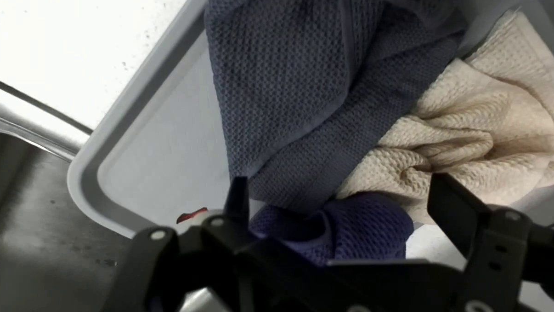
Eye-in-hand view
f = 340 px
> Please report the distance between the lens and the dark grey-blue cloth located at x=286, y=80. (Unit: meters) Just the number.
0.258
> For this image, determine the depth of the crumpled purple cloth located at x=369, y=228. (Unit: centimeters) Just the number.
24.9
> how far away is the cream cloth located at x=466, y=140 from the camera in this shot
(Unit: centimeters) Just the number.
28.2
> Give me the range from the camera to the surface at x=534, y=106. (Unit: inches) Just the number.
10.3
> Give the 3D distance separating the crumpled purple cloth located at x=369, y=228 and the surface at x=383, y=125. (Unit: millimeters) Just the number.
77
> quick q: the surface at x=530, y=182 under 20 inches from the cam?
Yes
